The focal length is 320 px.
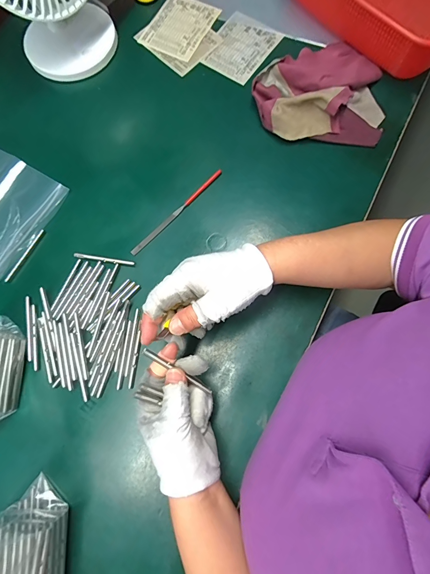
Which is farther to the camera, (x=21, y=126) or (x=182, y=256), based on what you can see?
(x=21, y=126)

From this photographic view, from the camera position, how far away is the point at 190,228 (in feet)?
1.37

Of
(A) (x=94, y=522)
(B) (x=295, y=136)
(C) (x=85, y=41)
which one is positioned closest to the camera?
(A) (x=94, y=522)

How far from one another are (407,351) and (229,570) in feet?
0.78

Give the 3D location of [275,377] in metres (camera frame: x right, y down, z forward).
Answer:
(0.068, 0.102, 0.363)

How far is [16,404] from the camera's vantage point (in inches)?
14.33

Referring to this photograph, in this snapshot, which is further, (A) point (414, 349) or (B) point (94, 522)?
(B) point (94, 522)

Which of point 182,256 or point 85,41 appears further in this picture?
point 85,41

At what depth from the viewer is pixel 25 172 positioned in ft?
1.45

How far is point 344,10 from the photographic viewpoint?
1.402 ft

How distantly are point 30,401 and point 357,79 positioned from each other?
1.883ft

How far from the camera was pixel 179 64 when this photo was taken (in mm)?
482

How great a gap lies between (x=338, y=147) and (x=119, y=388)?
0.41 meters

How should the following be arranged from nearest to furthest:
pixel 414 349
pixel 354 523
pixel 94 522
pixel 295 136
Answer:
pixel 354 523 → pixel 414 349 → pixel 94 522 → pixel 295 136

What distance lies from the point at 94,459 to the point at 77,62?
0.53 meters

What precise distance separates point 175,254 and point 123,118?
22.0 cm

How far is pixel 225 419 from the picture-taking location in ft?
1.17

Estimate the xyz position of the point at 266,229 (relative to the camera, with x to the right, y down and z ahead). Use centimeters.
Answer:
(6.5, -7.2, 40.8)

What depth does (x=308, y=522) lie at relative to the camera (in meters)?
0.23

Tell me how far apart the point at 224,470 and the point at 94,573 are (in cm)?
16.6

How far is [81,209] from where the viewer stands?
42.4cm

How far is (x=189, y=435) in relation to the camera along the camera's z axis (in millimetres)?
287

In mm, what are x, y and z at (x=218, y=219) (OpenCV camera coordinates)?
(4, -88, 419)
